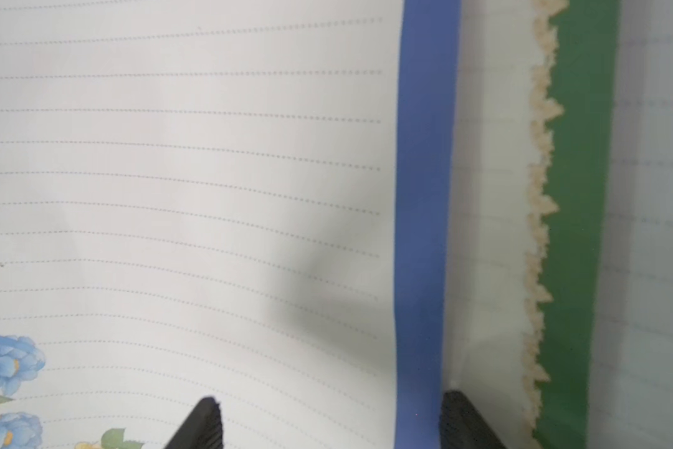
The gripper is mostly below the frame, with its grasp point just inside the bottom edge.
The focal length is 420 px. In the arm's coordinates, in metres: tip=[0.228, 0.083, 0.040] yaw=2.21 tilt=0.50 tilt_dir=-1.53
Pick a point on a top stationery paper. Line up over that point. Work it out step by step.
Top stationery paper: pixel (152, 105)
Where the gripper would land: (349, 384)
Offset right in the image: about -0.052 m
Offset up in the image: about 0.065 m
Image right, in the arm's axes = (cos(yaw), sin(yaw)) = (cos(2.21), sin(2.21)) = (-0.597, 0.803)
Image up, in the arm's axes = (-sin(yaw), cos(yaw)) = (-0.803, -0.597)
Move = offset right * image right + offset up * image up = -0.052 * (-0.597, 0.803) + 0.065 * (-0.803, -0.597) = (-0.021, -0.081) m
Target = tip + move = (0.228, 0.083) + (-0.021, -0.081) = (0.207, 0.002) m
Length of the move = sqrt((-0.021)^2 + (-0.081)^2) = 0.084 m
Lined up to begin with (within 0.02 m)? 0.084 >= 0.02, so no
